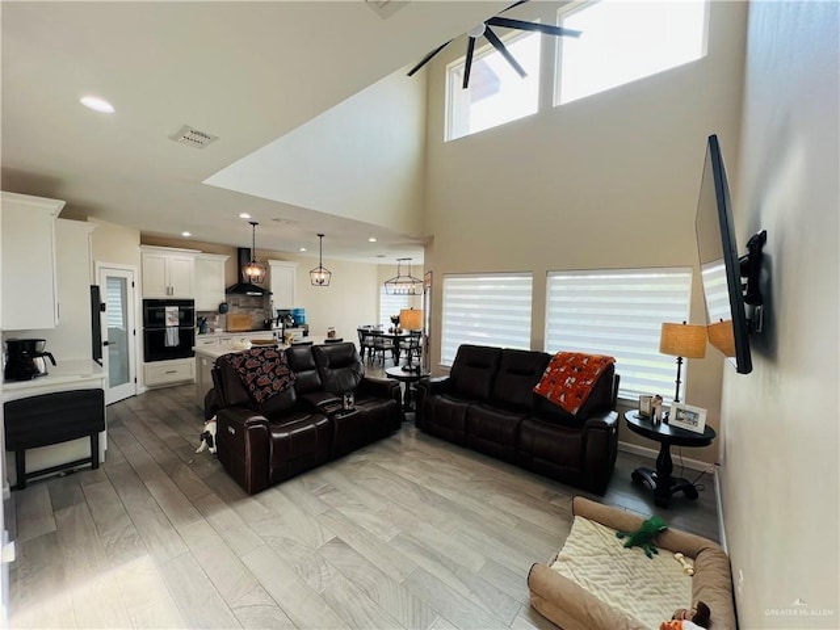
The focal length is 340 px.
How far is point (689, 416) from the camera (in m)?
2.822
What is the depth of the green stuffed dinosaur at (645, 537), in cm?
214.6
